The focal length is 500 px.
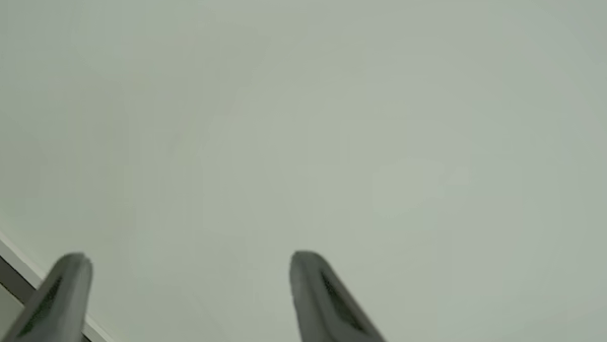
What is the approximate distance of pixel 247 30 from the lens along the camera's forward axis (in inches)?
24.19

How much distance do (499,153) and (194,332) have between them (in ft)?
1.72

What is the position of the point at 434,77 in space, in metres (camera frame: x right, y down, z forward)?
(0.156, -0.113, 0.681)

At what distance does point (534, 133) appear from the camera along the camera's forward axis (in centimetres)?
73.6

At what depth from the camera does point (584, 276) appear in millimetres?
855

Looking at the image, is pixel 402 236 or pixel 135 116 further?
pixel 402 236

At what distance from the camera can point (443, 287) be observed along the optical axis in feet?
2.71

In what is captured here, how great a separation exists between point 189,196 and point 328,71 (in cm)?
24.6

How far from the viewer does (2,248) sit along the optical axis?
2.167 ft

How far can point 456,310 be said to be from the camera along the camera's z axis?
0.85 m

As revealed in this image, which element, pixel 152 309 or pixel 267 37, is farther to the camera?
pixel 152 309

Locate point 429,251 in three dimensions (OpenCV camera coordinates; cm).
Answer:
(18.4, 12.2, 79.3)

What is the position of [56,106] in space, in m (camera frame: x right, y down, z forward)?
(-0.318, -0.089, 0.603)

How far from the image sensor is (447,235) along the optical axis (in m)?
0.79

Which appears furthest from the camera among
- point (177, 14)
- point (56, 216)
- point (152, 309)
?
point (152, 309)

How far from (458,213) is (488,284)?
0.15 metres

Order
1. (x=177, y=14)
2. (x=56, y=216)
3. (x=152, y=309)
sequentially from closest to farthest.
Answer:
(x=177, y=14)
(x=56, y=216)
(x=152, y=309)

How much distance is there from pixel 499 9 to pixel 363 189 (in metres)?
0.26

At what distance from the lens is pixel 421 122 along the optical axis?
2.307 feet

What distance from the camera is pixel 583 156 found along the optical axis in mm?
762

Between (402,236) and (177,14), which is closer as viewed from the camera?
(177,14)

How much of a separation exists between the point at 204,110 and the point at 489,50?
351 millimetres

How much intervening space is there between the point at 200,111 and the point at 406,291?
0.44m
